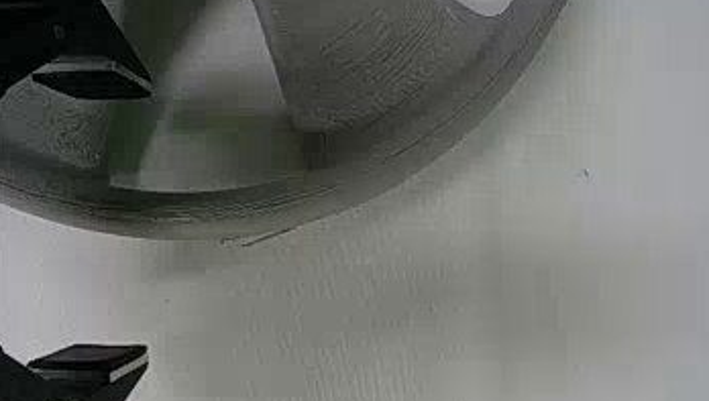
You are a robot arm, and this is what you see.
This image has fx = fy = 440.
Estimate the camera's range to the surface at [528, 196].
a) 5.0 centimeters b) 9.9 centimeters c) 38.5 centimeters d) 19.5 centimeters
d) 19.5 centimeters
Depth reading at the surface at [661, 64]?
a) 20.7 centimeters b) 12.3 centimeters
a) 20.7 centimeters
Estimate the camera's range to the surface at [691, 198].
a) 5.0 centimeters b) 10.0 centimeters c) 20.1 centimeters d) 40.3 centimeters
c) 20.1 centimeters
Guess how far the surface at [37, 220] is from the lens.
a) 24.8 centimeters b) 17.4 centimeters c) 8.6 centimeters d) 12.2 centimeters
b) 17.4 centimeters
